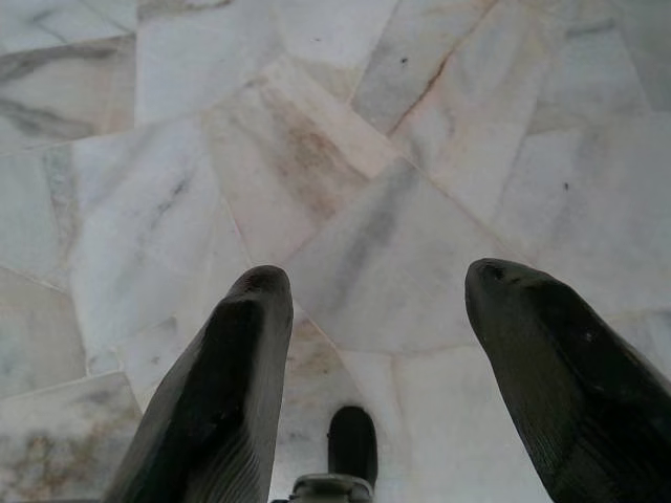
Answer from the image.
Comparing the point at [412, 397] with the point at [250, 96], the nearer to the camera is the point at [412, 397].
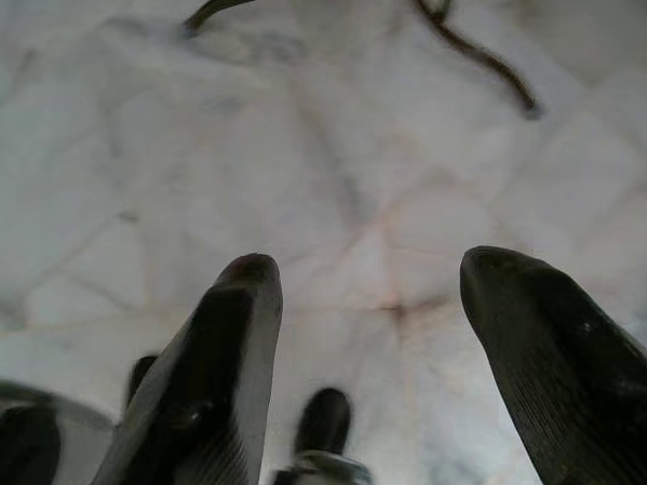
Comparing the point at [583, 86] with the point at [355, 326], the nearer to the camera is the point at [355, 326].
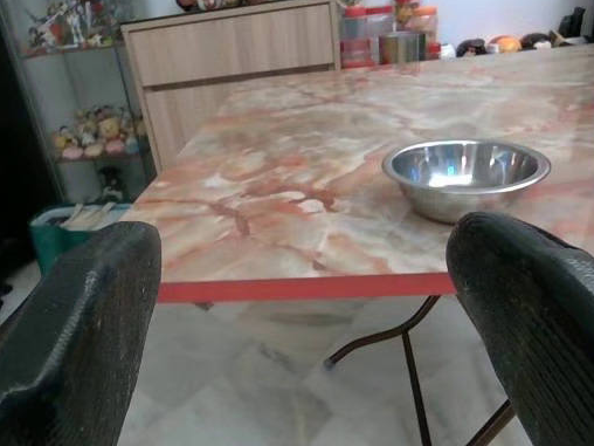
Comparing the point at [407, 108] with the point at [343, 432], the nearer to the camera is the point at [407, 108].
